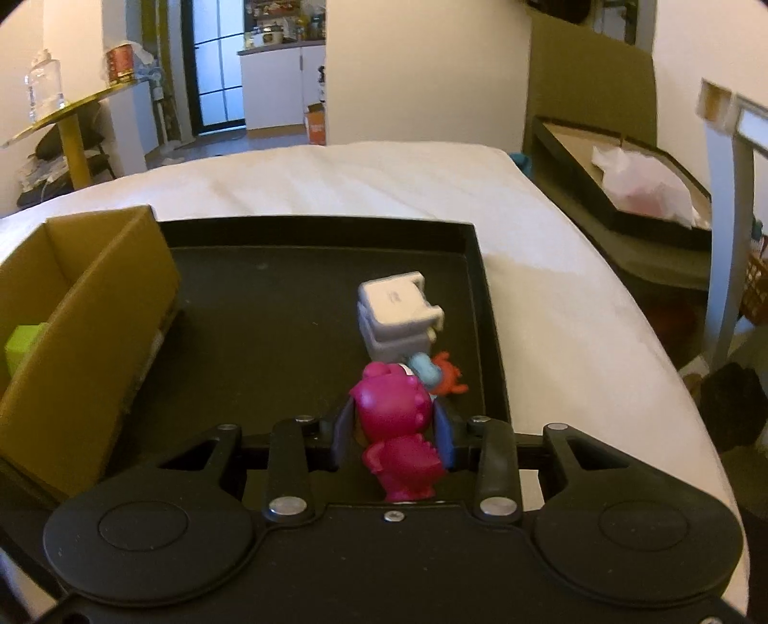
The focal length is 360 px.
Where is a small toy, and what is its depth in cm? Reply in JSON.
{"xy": [398, 323], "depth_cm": 20.6}
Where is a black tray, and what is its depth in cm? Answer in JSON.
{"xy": [262, 345], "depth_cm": 24.2}
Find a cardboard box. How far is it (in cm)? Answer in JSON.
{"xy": [100, 276], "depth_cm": 15.5}
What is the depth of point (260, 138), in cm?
238.2
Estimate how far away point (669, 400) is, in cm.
20.6
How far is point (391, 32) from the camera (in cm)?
113.1
